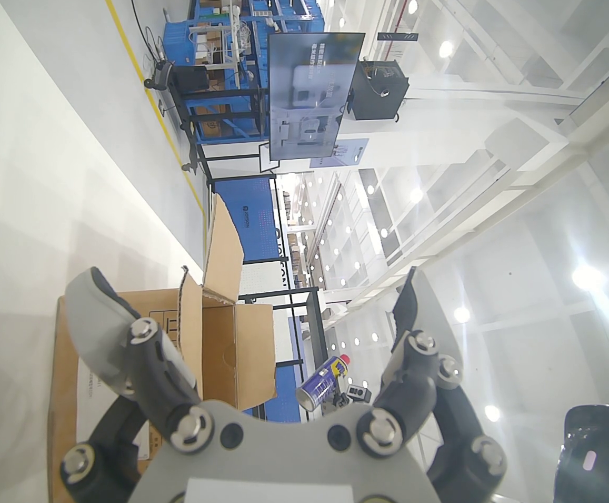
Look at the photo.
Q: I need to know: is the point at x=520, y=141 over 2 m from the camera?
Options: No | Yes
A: Yes
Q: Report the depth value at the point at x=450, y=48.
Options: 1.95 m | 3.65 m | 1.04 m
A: 3.65 m
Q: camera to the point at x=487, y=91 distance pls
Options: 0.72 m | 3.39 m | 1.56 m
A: 3.39 m
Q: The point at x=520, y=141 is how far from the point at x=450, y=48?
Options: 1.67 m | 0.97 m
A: 1.67 m
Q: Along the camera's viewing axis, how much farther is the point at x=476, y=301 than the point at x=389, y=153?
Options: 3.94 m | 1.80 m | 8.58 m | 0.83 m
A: 0.83 m
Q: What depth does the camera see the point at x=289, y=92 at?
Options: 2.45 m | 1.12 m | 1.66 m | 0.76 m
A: 2.45 m
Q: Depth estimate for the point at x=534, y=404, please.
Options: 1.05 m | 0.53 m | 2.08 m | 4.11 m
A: 4.11 m
